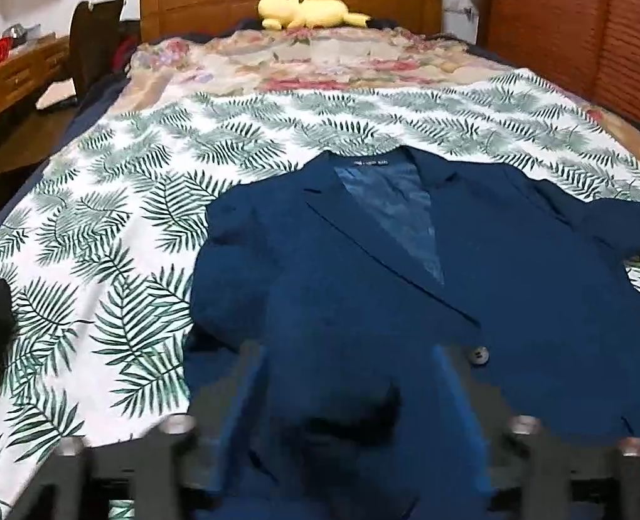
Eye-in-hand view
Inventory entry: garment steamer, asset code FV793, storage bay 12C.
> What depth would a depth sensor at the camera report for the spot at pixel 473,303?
13.0in
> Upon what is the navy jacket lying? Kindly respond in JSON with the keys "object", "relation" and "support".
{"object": "navy jacket", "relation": "on", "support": "bed with a leaf-patterned cover"}
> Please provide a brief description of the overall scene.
The photograph shows a bed with a white cover bearing green leaf patterns, on which a navy blue jacket is spread out. A yellow plush item rests at the far end near a wooden headboard, and floral fabric covers that part of the bed. The dark jaws of a gripper are visible along the lower edge of the view.
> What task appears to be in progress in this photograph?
A gripper appears to be handling a garment laid out on a bed, possibly to fold or arrange it.
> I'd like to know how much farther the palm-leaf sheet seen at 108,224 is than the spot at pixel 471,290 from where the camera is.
3.8in
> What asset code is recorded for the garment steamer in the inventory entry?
The recorded asset code is FV793.
